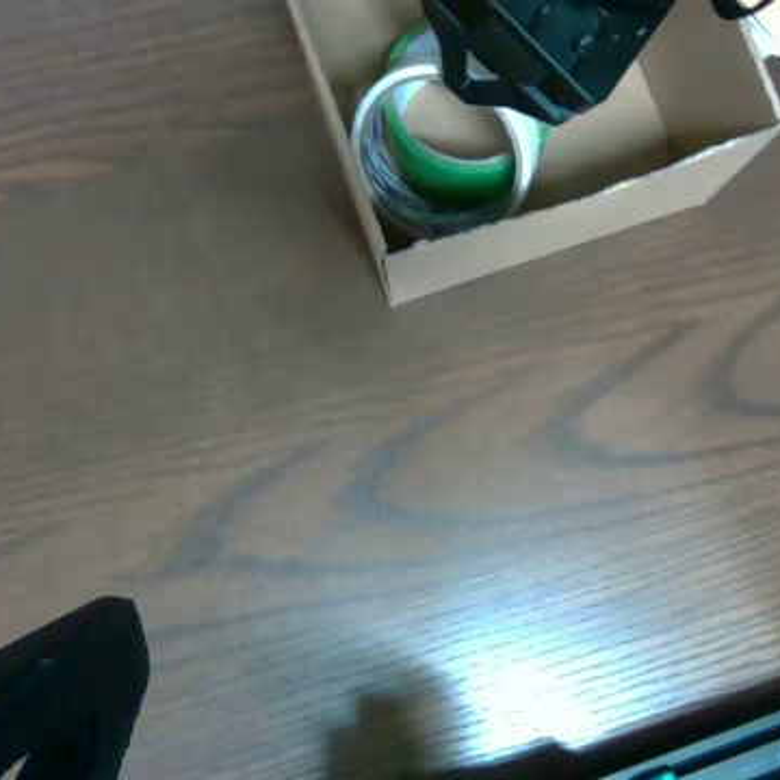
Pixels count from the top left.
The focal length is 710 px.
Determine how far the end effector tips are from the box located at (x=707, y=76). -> 13.8 inches.
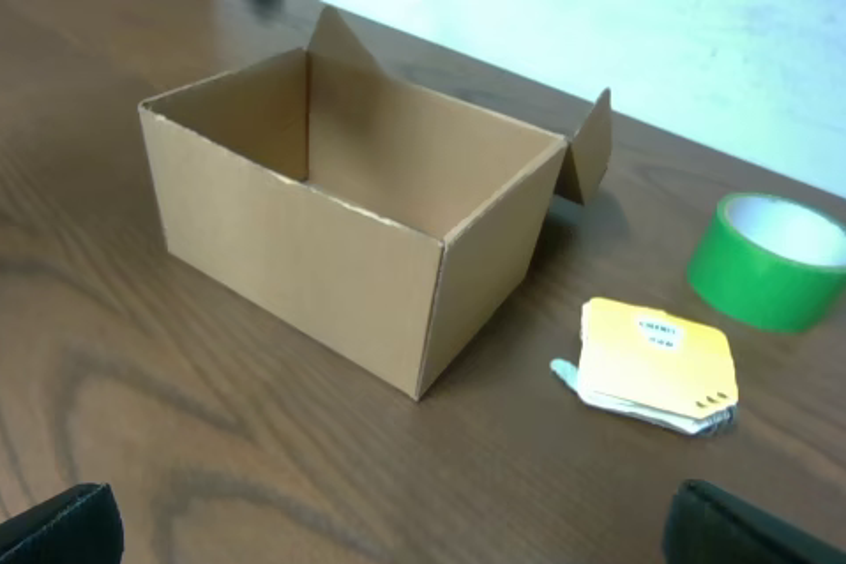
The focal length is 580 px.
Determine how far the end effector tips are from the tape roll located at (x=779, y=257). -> 13.4 inches.
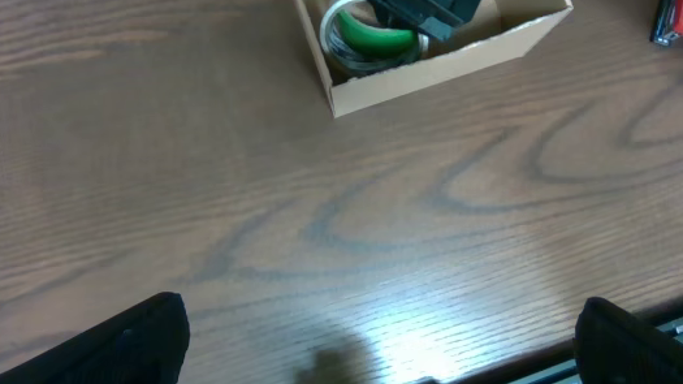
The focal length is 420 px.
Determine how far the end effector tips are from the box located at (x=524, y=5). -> 13.8 inches.
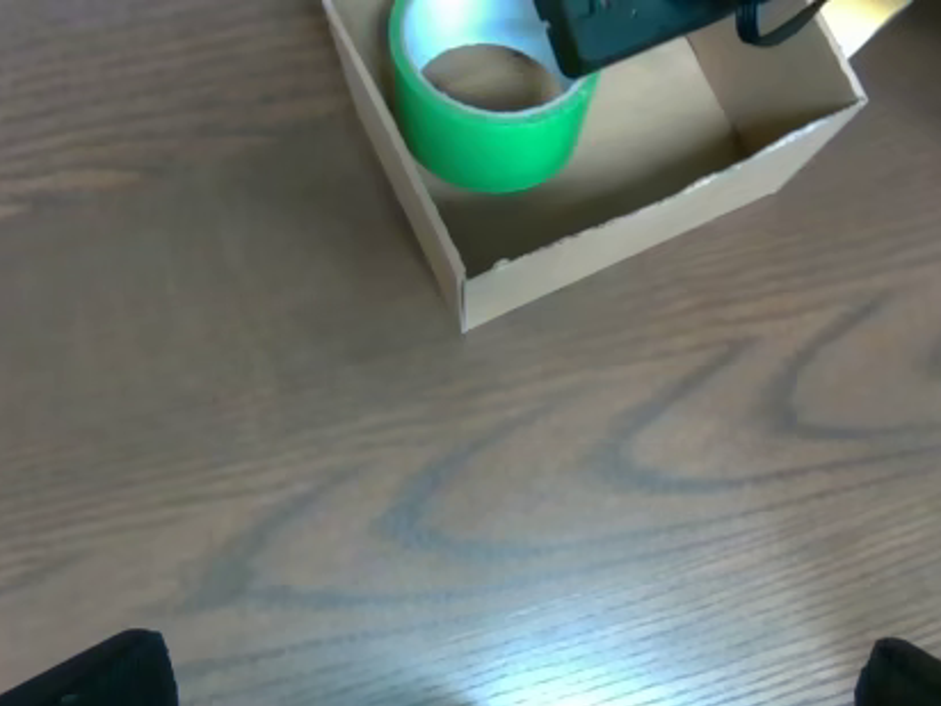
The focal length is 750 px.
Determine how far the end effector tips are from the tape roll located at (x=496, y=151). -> 11.0 inches.
